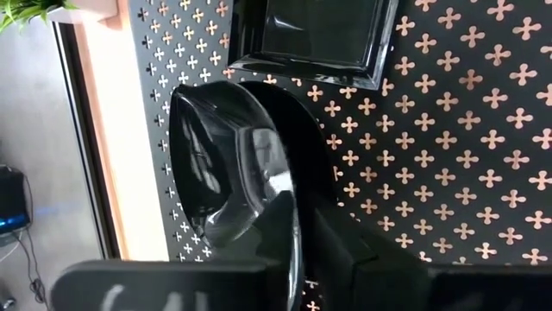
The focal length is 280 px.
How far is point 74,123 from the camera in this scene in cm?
41.1

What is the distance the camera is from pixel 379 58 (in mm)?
110

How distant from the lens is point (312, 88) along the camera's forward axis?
139 millimetres

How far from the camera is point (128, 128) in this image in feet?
1.31

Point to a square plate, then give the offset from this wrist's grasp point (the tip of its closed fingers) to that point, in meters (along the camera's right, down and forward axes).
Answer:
(315, 35), offset (0.006, -0.071, 0.010)

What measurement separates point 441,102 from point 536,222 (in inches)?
2.41

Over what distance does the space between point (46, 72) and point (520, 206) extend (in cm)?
247.9

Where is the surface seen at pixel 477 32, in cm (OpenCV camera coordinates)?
(7.8, -4.9, 10.8)

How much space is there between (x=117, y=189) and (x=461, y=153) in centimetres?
46.0

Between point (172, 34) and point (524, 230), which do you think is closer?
point (524, 230)

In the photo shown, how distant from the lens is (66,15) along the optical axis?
31.9cm

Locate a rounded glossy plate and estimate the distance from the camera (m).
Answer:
(228,168), 0.130 m

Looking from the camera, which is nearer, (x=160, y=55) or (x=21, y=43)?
(x=160, y=55)

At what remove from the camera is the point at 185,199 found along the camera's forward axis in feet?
0.47

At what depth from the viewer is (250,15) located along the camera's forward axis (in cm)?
12.0

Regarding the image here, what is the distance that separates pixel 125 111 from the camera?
15.50 inches

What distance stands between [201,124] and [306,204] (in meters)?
0.06

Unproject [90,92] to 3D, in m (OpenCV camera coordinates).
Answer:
(-0.280, -0.097, 0.415)
